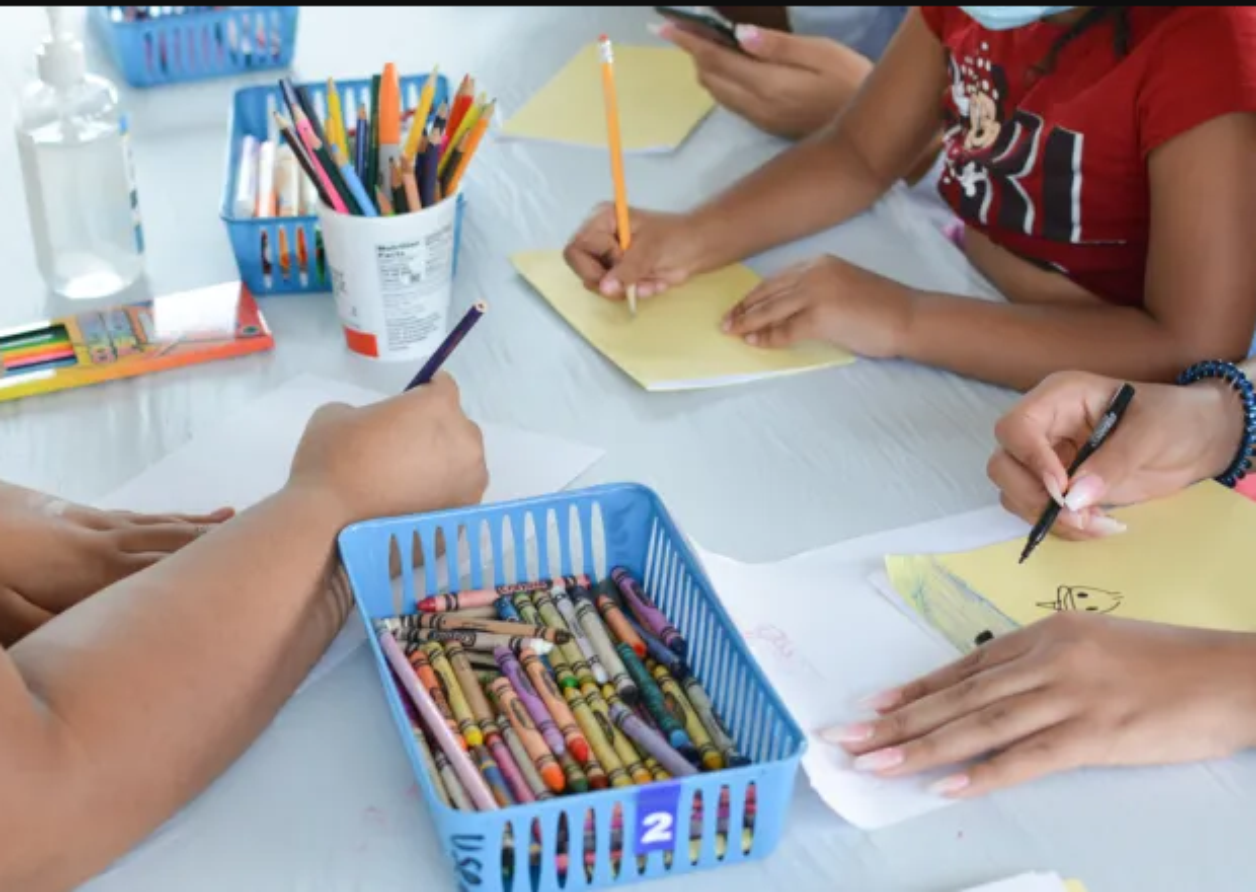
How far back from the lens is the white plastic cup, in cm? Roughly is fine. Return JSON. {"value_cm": 153}
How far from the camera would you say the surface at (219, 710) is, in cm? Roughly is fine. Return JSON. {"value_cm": 122}
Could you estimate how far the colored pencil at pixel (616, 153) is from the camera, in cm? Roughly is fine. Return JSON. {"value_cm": 162}
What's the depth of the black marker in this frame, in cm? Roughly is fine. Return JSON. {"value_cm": 140}
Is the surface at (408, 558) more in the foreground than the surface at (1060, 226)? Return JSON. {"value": true}
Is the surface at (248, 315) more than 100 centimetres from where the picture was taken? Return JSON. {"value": true}
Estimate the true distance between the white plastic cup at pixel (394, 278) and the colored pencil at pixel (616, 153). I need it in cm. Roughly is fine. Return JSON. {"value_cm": 19}
